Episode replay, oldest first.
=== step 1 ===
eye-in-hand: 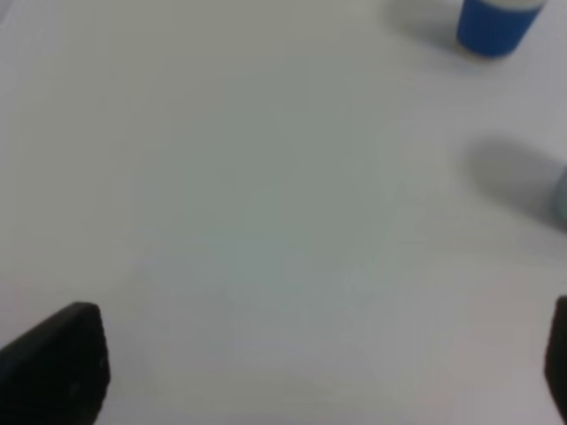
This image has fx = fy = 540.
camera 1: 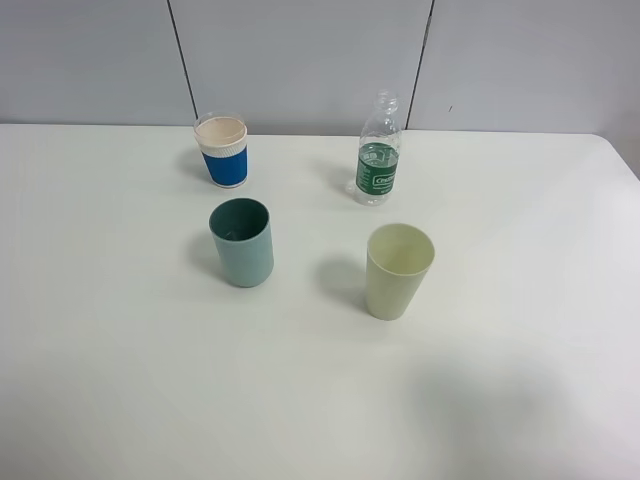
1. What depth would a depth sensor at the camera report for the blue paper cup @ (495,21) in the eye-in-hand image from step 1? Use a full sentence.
The blue paper cup @ (495,21) in the eye-in-hand image from step 1 sits 501 mm from the camera.
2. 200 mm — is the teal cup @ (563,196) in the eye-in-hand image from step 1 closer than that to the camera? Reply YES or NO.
NO
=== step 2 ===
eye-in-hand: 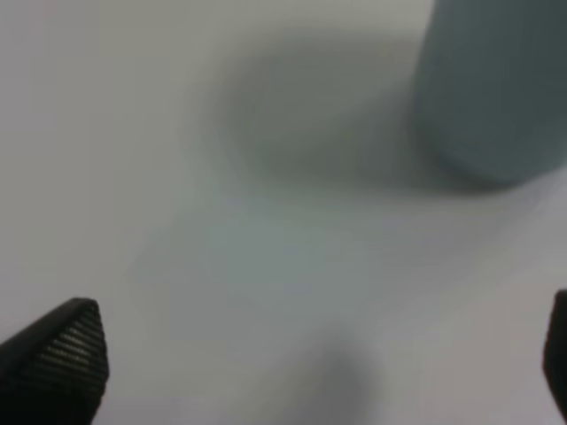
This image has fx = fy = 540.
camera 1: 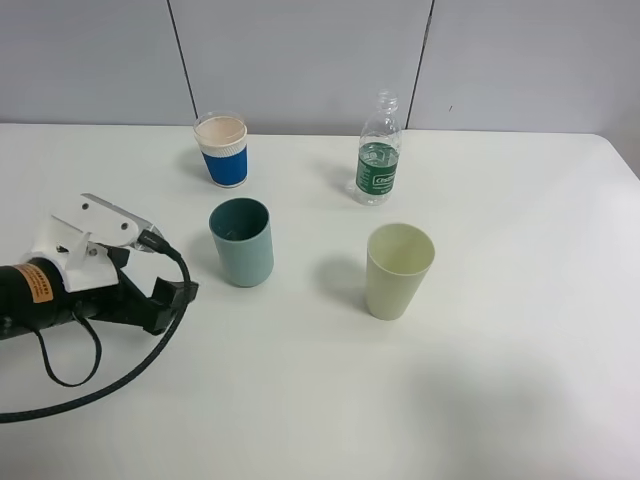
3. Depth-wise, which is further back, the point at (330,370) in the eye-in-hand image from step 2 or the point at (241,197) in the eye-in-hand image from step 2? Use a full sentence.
Looking at the point at (330,370) in the eye-in-hand image from step 2 and the point at (241,197) in the eye-in-hand image from step 2, the one further back is the point at (241,197) in the eye-in-hand image from step 2.
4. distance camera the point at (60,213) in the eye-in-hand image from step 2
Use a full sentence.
The depth at the point at (60,213) in the eye-in-hand image from step 2 is 199 mm.
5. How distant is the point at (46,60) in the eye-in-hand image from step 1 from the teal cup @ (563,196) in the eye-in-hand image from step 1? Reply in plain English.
Straight-line distance, the teal cup @ (563,196) in the eye-in-hand image from step 1 to the point at (46,60) in the eye-in-hand image from step 1: 517 mm.
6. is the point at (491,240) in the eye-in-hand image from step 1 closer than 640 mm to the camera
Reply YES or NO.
YES
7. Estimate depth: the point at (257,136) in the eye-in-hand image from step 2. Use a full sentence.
The distance between the camera and the point at (257,136) in the eye-in-hand image from step 2 comes out to 210 mm.
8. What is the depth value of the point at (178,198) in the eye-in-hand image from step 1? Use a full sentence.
The point at (178,198) in the eye-in-hand image from step 1 lies at roughly 462 mm from the camera.
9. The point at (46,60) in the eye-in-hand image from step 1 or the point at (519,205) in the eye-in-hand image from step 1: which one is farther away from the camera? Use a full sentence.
Comparing the point at (46,60) in the eye-in-hand image from step 1 with the point at (519,205) in the eye-in-hand image from step 1, the object at greater depth is the point at (46,60) in the eye-in-hand image from step 1.
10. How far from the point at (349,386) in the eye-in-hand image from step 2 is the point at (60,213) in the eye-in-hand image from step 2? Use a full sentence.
distance from the point at (60,213) in the eye-in-hand image from step 2 to the point at (349,386) in the eye-in-hand image from step 2 is roughly 119 mm
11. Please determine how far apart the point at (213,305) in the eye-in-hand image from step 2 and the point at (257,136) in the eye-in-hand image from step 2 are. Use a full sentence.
The real-world distance between the point at (213,305) in the eye-in-hand image from step 2 and the point at (257,136) in the eye-in-hand image from step 2 is approximately 69 mm.
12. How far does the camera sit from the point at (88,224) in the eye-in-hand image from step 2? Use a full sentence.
Along the camera's viewing axis, the point at (88,224) in the eye-in-hand image from step 2 is 197 mm out.
